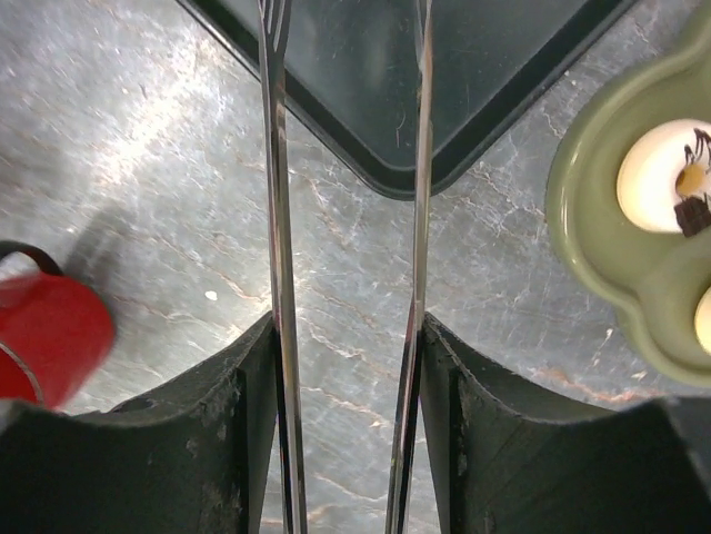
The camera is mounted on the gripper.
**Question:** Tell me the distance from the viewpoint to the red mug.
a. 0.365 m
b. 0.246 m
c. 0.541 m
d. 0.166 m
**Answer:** b. 0.246 m

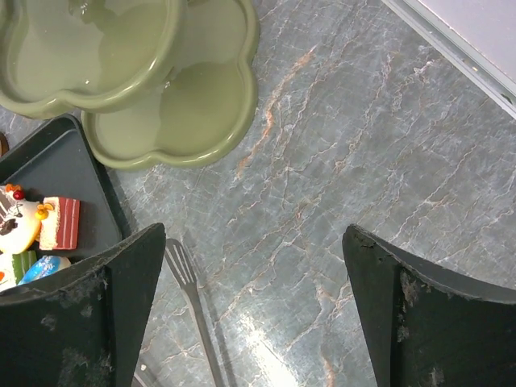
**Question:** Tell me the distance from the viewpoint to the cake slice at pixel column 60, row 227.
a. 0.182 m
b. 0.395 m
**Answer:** b. 0.395 m

